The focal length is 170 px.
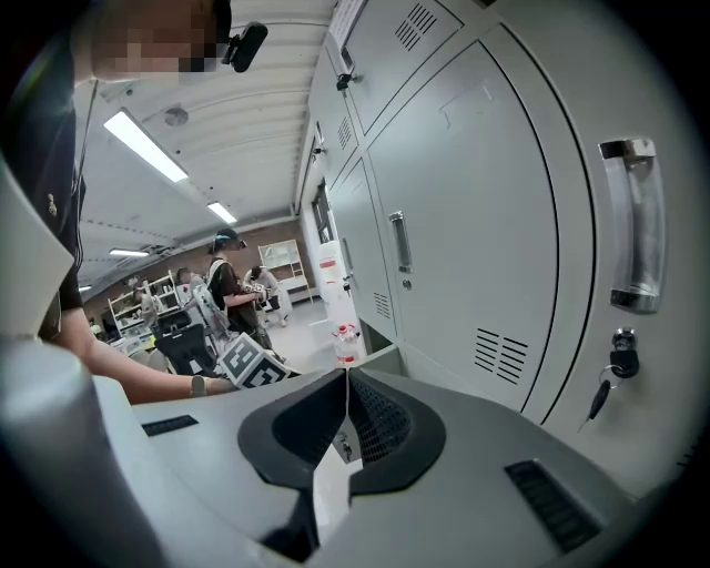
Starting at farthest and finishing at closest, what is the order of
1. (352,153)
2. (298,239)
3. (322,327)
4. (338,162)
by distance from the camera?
(298,239) > (322,327) > (338,162) > (352,153)

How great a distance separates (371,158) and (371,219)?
12.6 centimetres

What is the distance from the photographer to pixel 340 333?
1.585 meters

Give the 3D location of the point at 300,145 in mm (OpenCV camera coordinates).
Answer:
(-749, -2080, 1973)

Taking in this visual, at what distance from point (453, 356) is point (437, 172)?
0.267m

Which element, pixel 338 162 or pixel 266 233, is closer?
pixel 338 162

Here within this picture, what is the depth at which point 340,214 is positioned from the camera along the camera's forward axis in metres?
0.519

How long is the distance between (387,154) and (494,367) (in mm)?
355

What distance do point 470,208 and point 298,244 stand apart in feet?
15.000

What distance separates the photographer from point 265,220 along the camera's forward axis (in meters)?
3.928

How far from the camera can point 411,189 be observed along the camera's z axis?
0.220 meters

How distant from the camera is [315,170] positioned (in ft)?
7.900

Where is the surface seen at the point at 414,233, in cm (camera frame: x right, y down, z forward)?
(9.9, -8.4, 24.7)

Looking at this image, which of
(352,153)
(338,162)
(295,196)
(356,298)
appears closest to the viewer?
(352,153)

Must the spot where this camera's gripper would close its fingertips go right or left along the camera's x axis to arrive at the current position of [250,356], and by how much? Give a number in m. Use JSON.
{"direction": "left", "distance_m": 0.139}

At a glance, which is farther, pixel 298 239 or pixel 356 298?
pixel 298 239

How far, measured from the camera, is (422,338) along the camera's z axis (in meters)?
0.303

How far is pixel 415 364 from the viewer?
344 mm

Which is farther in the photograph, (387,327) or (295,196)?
(295,196)

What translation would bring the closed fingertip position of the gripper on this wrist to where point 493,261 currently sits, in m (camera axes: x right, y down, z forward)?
(0.157, -0.080, 0.038)

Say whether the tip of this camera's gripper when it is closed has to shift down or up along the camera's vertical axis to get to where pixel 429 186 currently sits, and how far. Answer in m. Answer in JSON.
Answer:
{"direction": "up", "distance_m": 0.185}

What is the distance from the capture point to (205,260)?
367.5 cm

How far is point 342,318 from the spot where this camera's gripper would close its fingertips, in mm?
1809

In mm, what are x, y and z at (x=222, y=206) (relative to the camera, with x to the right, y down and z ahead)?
(-2365, -1480, 2458)

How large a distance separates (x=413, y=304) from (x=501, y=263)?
18.0cm

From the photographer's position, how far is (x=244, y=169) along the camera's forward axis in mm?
2064

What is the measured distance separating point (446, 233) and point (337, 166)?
0.397 m
